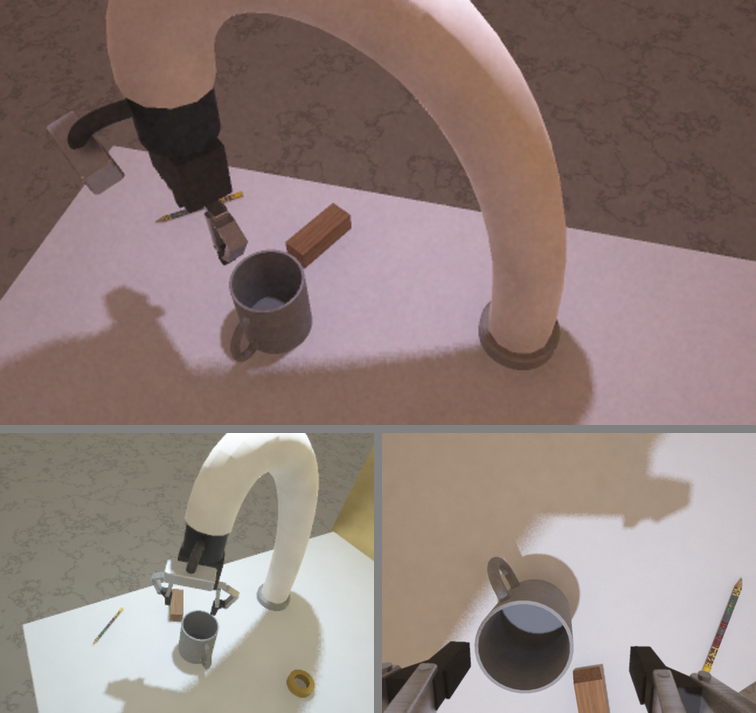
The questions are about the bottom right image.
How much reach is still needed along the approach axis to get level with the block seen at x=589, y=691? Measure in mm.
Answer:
Only counting the approach direction, the block seen at x=589, y=691 is forward of the fingertip plane by 149 mm.
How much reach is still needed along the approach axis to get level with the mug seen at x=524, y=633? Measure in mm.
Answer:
Only counting the approach direction, the mug seen at x=524, y=633 is forward of the fingertip plane by 173 mm.
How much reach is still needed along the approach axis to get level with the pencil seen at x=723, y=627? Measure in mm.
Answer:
Only counting the approach direction, the pencil seen at x=723, y=627 is forward of the fingertip plane by 179 mm.
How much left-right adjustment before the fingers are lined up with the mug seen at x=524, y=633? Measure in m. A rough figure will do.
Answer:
To be in line with the mug seen at x=524, y=633, the fingertips should slide 0.04 m left.
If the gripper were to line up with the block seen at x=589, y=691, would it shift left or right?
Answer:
The block seen at x=589, y=691 lies to the gripper's right.
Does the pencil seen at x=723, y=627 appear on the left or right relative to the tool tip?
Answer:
Compared with the jaws, the pencil seen at x=723, y=627 is off to the right.
